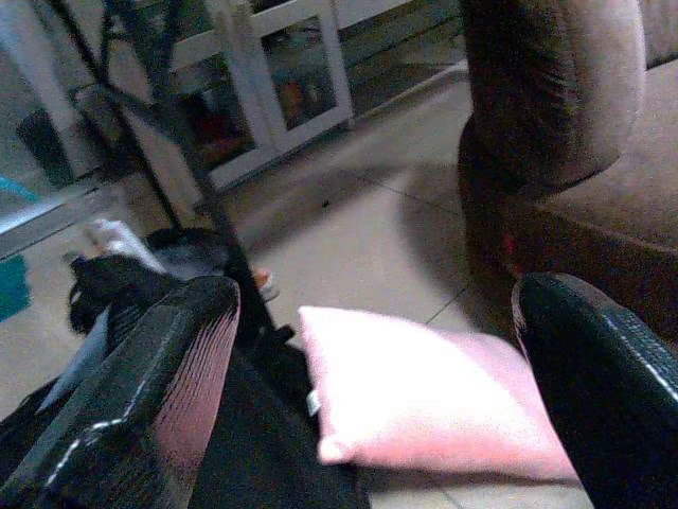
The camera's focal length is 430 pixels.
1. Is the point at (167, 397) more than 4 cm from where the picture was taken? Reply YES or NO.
YES
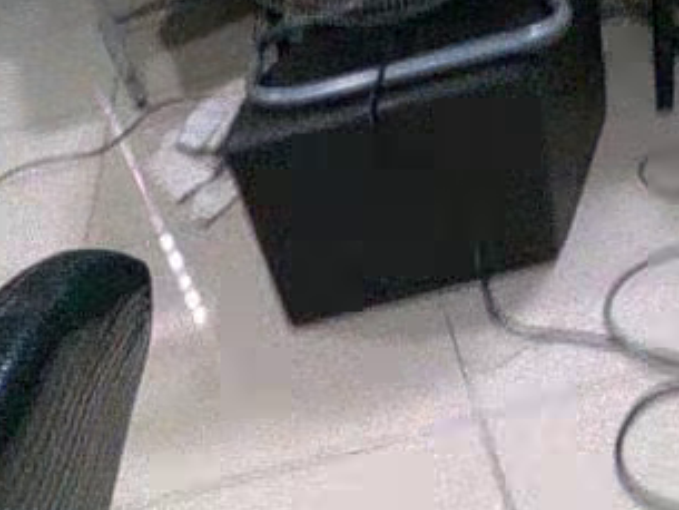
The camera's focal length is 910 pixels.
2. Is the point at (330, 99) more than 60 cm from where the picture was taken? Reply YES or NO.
YES
